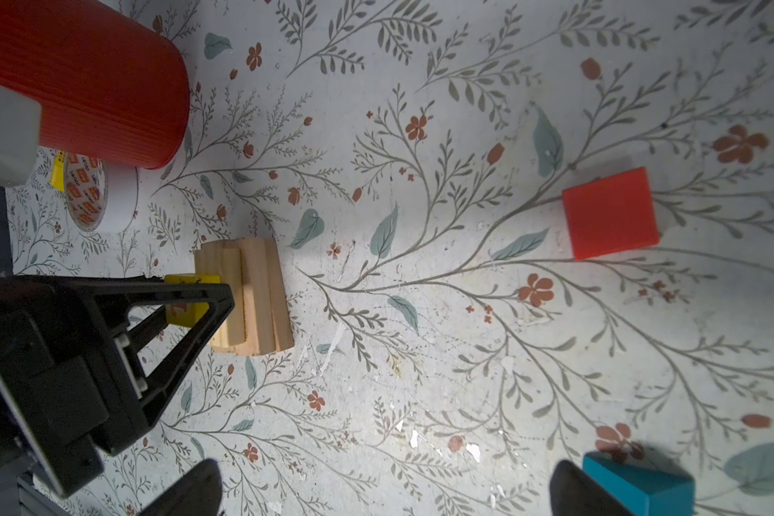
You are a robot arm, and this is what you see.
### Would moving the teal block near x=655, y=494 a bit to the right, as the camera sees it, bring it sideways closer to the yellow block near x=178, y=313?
No

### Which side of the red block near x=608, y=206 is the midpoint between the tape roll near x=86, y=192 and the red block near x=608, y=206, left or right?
Left

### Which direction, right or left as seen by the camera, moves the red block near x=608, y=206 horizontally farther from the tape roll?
Right

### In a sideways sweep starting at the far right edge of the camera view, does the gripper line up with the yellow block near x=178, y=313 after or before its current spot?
After

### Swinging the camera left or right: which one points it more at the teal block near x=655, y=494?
Right

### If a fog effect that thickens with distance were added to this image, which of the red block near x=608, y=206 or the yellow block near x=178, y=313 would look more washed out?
The yellow block

